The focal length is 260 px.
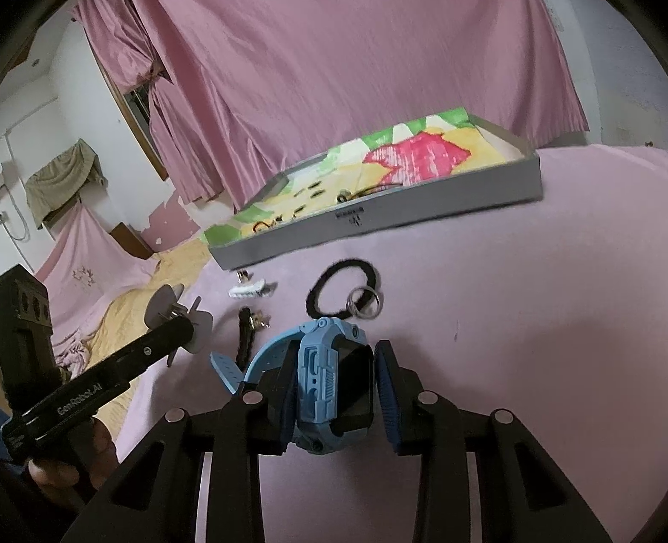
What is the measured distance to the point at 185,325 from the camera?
0.154 metres

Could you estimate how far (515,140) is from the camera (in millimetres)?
185

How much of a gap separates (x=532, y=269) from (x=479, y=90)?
930 mm

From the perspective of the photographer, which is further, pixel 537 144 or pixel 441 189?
pixel 537 144

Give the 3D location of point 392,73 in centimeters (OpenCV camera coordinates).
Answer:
(20.3, -70.9, 72.0)

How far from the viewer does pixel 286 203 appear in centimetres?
38.1

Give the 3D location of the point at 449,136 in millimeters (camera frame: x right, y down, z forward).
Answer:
(162, -193, 309)

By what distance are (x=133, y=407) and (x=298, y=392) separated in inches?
9.74

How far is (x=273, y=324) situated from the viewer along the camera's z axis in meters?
0.193

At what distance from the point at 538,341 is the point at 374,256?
13.2cm

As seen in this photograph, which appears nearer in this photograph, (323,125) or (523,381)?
(523,381)

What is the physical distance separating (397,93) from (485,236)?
2.848 feet

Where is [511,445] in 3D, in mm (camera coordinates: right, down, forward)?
(48, 46, 47)

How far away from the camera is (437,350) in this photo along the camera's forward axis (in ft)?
0.405

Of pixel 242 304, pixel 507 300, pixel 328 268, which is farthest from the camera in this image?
pixel 242 304

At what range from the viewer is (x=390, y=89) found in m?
0.760

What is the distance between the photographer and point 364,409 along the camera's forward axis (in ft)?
0.292

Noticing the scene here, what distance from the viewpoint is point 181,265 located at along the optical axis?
1.537 m

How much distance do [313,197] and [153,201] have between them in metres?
2.012

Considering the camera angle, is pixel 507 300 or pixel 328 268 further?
pixel 328 268

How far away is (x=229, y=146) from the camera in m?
0.955

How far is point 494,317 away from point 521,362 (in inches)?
1.19

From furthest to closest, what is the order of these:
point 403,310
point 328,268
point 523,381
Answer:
point 328,268 > point 403,310 > point 523,381
